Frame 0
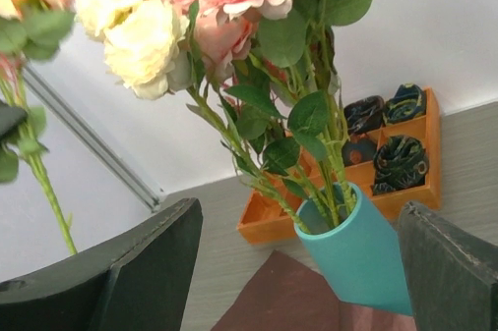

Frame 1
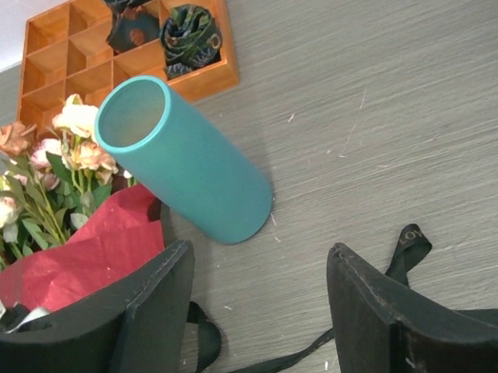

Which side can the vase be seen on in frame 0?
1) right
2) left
1)
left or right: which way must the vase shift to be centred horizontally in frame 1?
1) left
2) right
2)
